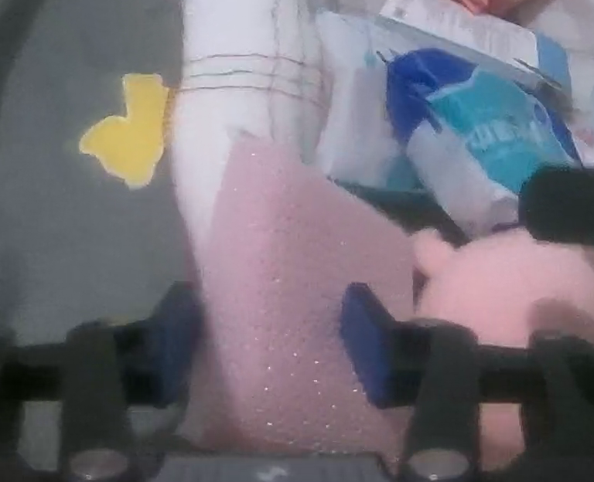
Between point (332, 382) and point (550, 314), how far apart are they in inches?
3.33

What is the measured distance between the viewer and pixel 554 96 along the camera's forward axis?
1.070ft

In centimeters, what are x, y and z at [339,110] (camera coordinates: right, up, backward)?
(2.0, 6.0, -25.9)

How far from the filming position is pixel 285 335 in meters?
0.145

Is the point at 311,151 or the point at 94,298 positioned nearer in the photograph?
the point at 94,298

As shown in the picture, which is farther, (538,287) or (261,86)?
(261,86)

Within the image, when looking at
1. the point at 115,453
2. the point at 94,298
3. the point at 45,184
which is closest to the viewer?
the point at 115,453

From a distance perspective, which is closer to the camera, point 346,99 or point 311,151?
point 311,151

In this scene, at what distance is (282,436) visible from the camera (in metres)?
0.137

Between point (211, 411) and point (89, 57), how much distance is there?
7.87 inches

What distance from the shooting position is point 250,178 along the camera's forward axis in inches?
6.55

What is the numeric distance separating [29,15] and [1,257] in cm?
17.5

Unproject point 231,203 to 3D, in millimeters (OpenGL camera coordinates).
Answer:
(-19, 11, -165)

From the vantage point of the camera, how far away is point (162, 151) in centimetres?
21.9

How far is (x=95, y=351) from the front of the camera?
0.293 ft

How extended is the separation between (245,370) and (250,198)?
0.050 meters

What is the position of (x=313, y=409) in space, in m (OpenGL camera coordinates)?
(0.004, -0.043, -0.141)

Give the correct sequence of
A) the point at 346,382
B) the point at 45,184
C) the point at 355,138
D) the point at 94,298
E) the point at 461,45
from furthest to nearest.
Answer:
the point at 461,45 → the point at 355,138 → the point at 45,184 → the point at 94,298 → the point at 346,382

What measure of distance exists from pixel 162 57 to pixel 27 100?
0.069 metres

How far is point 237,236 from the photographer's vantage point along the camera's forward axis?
158 millimetres

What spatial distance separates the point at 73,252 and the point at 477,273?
14.3 cm

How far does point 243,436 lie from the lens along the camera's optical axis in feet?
0.441

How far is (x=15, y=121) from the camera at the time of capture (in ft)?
0.775
